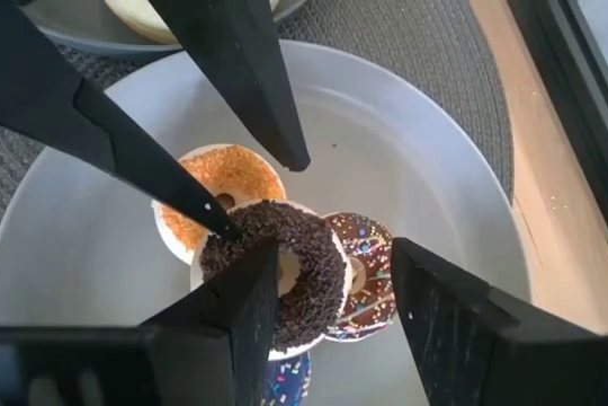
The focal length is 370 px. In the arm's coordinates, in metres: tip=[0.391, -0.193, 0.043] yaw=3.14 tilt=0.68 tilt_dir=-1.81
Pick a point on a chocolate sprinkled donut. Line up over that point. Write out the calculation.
Chocolate sprinkled donut: at (269, 219)
Where the gripper would land: (333, 264)
Error right in the picture ~ -0.020 m
Error up in the picture ~ 0.012 m
Picture right, in the arm's axes = (cos(yaw), sin(yaw)) = (cos(3.14), sin(3.14)) = (-1.000, 0.002)
Picture up, in the arm's axes = (-sin(yaw), cos(yaw)) = (-0.002, -1.000)
Move = error right * picture right + error up * picture up = -0.020 * (-1.000, 0.002) + 0.012 * (-0.002, -1.000) = (0.020, -0.012) m
Target = tip + move = (0.391, -0.193) + (0.020, -0.012) = (0.411, -0.205) m
Distance to move = sqrt(0.020**2 + (-0.012)**2) = 0.023 m
Lined up before the move (within 0.02 m)? 0.023 >= 0.02, so no
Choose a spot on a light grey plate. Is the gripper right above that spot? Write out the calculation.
Light grey plate: at (85, 270)
Where the gripper would land: (333, 264)
Error right in the picture ~ -0.083 m
Error up in the picture ~ 0.001 m
Picture right, in the arm's axes = (cos(yaw), sin(yaw)) = (cos(3.14), sin(3.14)) = (-1.000, 0.002)
Picture up, in the arm's axes = (-sin(yaw), cos(yaw)) = (-0.002, -1.000)
Move = error right * picture right + error up * picture up = -0.083 * (-1.000, 0.002) + 0.001 * (-0.002, -1.000) = (0.083, -0.001) m
Target = tip + move = (0.391, -0.193) + (0.083, -0.001) = (0.474, -0.194) m
Distance to move = sqrt(0.083**2 + (-0.001)**2) = 0.083 m
Lined up (within 0.02 m)? 0.083 >= 0.02, so no
